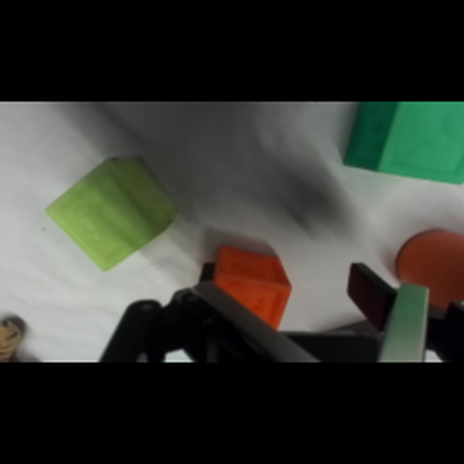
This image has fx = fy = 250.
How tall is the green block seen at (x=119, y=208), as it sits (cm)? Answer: 5.2 cm
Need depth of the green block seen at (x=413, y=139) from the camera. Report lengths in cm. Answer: 14.3 cm
